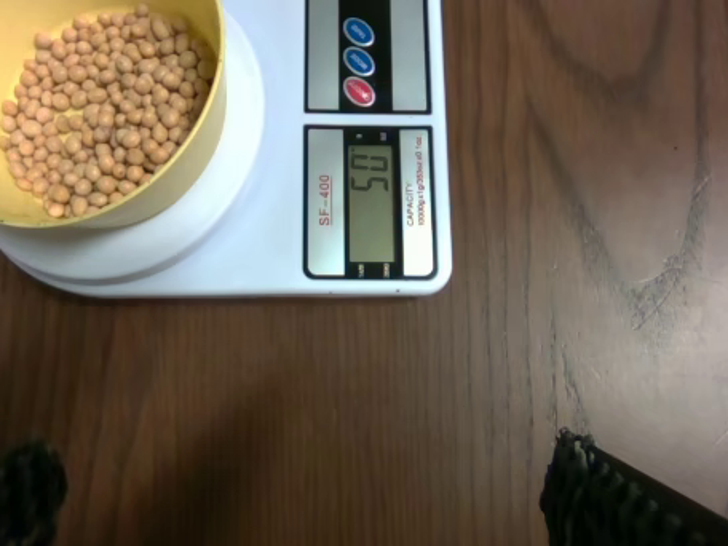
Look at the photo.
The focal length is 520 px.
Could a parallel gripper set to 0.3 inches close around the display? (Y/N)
N
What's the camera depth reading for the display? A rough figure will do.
9 inches
